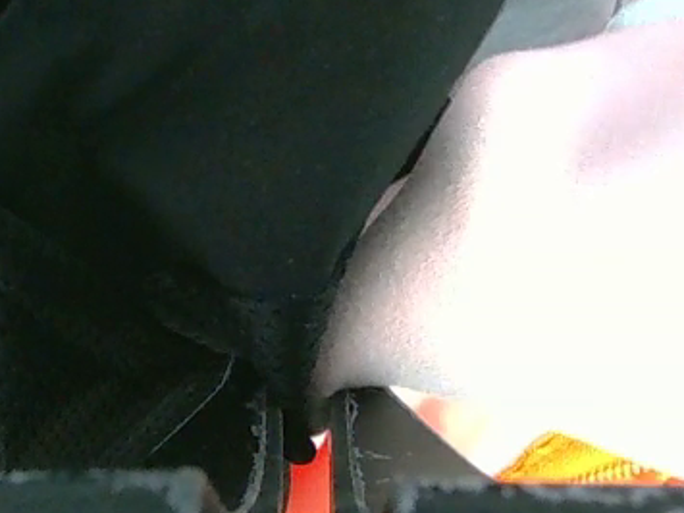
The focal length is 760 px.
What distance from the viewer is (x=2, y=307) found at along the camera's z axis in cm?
12.8

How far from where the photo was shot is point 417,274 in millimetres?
116

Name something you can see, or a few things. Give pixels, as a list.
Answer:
- pale pink cloth (663, 263)

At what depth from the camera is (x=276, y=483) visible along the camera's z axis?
0.073 metres

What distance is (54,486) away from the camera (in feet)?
0.113

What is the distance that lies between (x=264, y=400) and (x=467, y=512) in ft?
0.238

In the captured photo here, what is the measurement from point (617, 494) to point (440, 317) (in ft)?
0.268

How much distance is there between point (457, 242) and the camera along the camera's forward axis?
0.116m

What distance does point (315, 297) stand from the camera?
0.376 feet

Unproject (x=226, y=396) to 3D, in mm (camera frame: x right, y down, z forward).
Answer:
(-16, 19, 104)

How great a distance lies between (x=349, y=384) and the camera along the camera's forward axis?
109 millimetres

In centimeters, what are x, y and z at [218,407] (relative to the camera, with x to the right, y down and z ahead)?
(-1.6, 2.0, 10.0)

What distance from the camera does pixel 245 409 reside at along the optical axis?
0.098m
